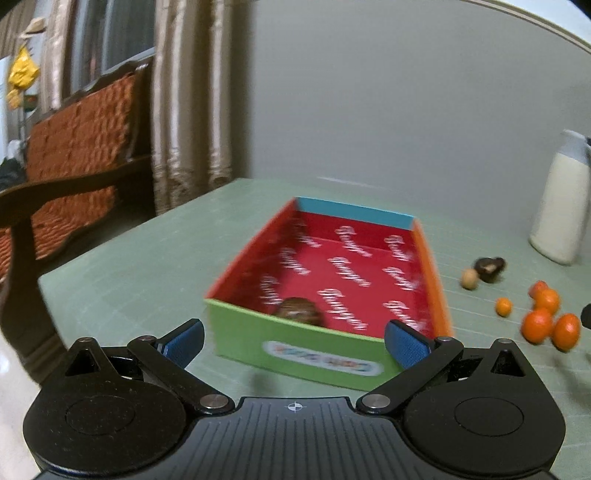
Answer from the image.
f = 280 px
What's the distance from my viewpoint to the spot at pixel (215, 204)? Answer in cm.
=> 50.3 cm
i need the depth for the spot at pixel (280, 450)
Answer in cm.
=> 4.5 cm
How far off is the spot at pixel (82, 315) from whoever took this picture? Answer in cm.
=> 21.8 cm
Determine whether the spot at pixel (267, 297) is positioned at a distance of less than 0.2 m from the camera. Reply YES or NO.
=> NO
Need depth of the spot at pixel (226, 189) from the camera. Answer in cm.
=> 59.2 cm
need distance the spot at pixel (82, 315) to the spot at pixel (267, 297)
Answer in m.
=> 0.199 m
